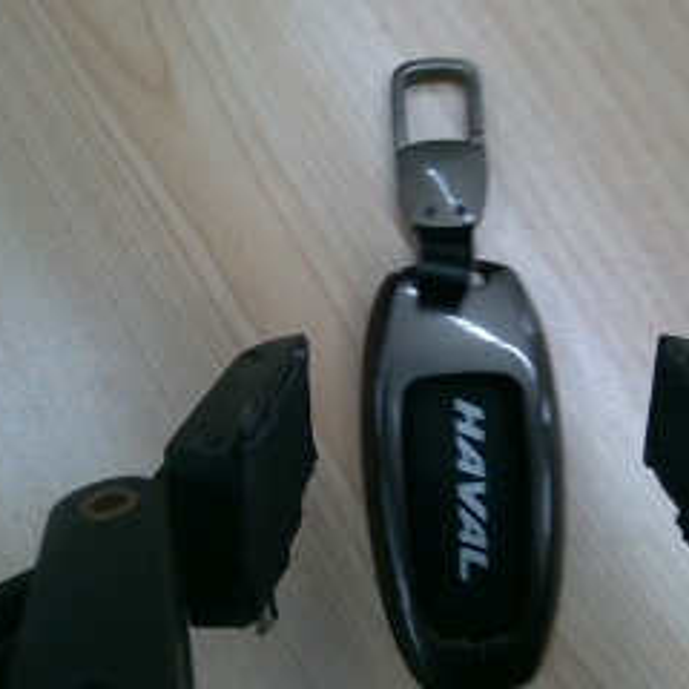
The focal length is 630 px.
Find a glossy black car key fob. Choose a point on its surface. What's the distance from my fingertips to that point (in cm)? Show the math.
Where the fingertips would meet: pixel (476, 380), depth ~ 11.2 cm
Glossy black car key fob: pixel (463, 472), depth ~ 13.0 cm
Forward = object depth - fingertip depth = 13.0 - 11.2 = 1.8 cm
Right of the fingertips ~ -0.1 cm
Down from the fingertips ~ 2.0 cm
Straight-line distance = sqrt(forward**2 + right**2 + down**2) = sqrt(1.8**2 + (-0.1)**2 + 2.0**2) = 2.7 cm
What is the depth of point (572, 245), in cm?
15.0
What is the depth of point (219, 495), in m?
0.068
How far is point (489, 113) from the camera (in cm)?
15.3
